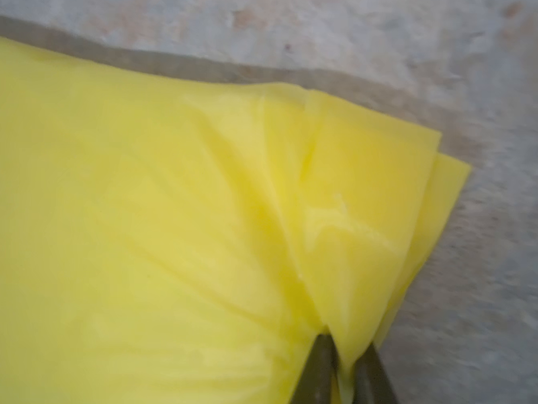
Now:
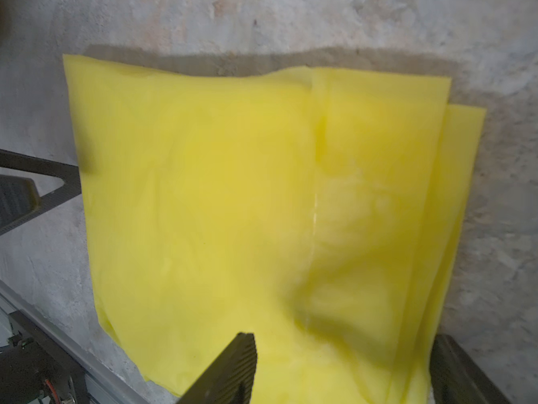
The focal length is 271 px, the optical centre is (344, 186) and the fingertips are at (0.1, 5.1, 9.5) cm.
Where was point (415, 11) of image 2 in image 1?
[468, 85]
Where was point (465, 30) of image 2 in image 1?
[511, 113]
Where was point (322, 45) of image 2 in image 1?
[367, 90]
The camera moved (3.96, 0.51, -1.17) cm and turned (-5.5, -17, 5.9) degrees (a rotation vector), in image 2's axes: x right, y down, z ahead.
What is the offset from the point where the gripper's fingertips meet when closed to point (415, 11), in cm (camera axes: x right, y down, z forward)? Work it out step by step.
Match in image 1: (468, 85)
Lens distortion: small
Corrected for the turn = (468, 85) rotated by (5.5, 17, -5.9) degrees = (578, 7)
Disparity in x = 578 - 415 = 163 px
Pixels from centre = 578 - 344 = 234 px
Depth = (focal length * move right - pixels from centre * move ahead) / disparity = (271 * 3.96 - 234 * (-1.17)) / 163 = (1073.16 - (-273.78)) / 163 = 1346.94 / 163 = 8.3 cm
Right of the camera: about 2.2 cm
Down from the camera: about -5.0 cm
Offset = (right, down, depth) - fingertips = (2.2, -5.0, 8.3) - (0.1, 5.1, 9.5) = (2.1, -10.1, -1.2) cm
Would closing now pinch that exact spot? no
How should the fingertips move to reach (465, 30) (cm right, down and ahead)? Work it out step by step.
Match in image 1: (511, 113)
Lens distortion: small
Corrected for the turn = (511, 113) rotated by (5.5, 17, -5.9) degrees = (649, 30)
Disparity in x = 649 - 465 = 184 px
Pixels from centre = 649 - 344 = 305 px
Depth = (focal length * move right - pixels from centre * move ahead) / disparity = (271 * 3.96 - 305 * (-1.17)) / 184 = (1073.16 - (-356.85)) / 184 = 1430.01 / 184 = 7.8 cm
Right of the camera: about 3.5 cm
Down from the camera: about -4.2 cm
Offset = (right, down, depth) - fingertips = (3.5, -4.2, 7.8) - (0.1, 5.1, 9.5) = (3.4, -9.3, -1.7) cm
Would closing now pinch that exact spot? no
